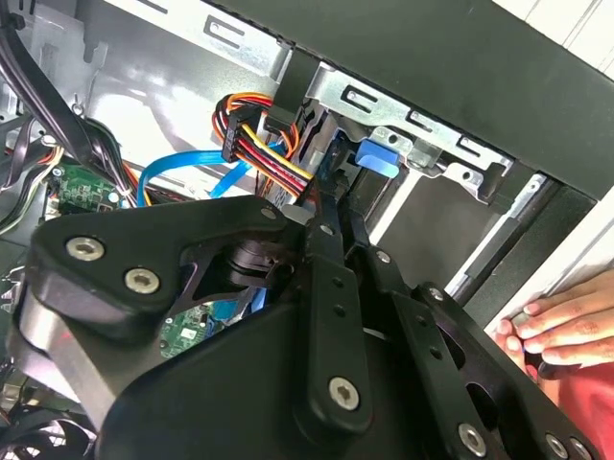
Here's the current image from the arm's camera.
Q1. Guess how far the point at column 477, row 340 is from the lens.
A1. Depth: 4.2 inches.

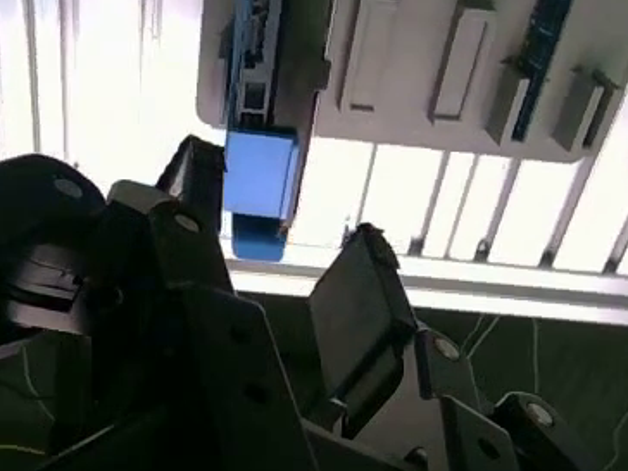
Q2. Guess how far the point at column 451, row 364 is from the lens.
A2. Depth: 4.8 inches.

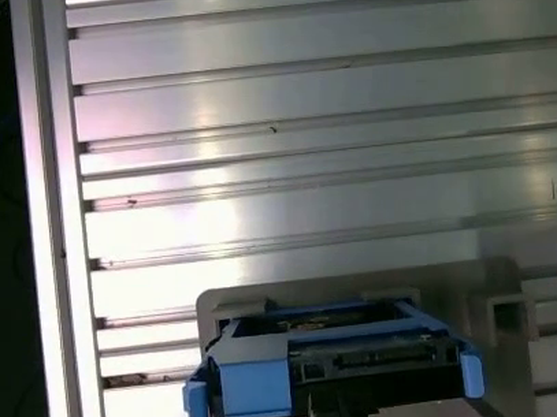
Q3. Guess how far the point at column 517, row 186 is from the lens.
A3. Depth: 14.4 inches.

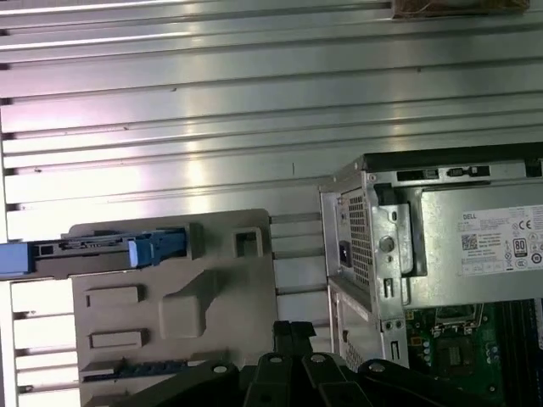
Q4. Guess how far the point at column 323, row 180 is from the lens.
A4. Depth: 14.8 inches.

